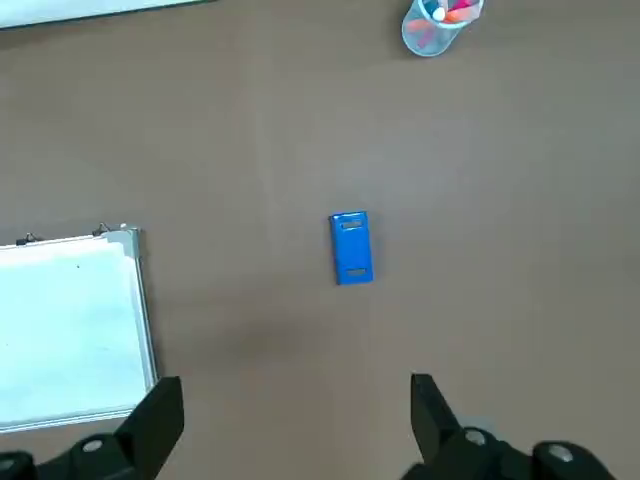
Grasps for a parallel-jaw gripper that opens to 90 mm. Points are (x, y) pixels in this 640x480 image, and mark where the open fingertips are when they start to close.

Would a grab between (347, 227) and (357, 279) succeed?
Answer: No

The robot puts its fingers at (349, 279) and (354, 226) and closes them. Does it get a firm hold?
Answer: No

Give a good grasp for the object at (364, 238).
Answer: [[327, 250], [374, 244]]

